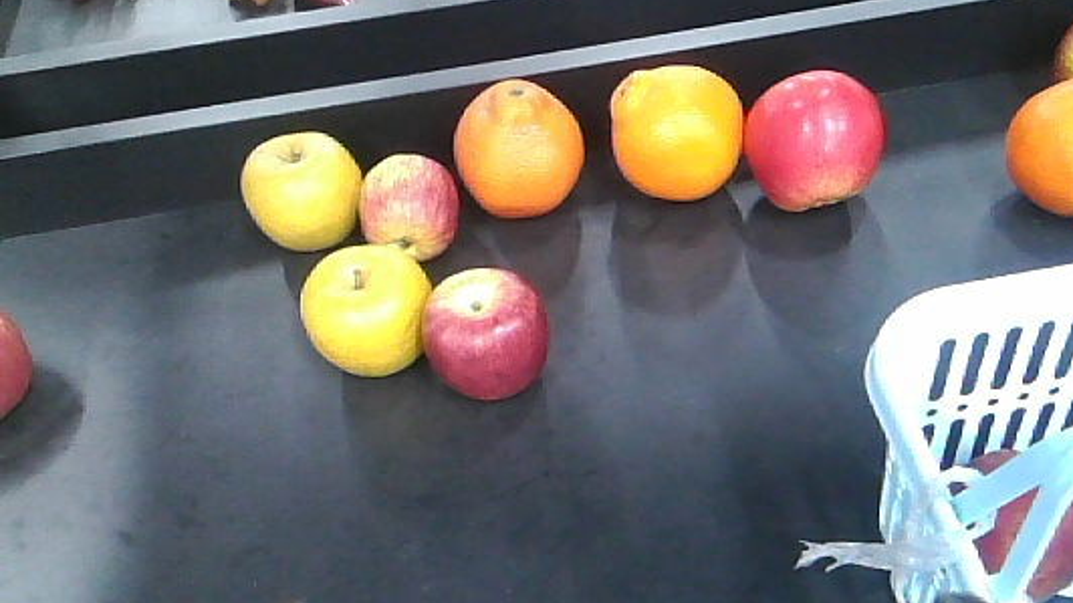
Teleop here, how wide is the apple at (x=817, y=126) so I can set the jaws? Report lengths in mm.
92 mm
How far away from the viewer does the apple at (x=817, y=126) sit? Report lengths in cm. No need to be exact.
65 cm
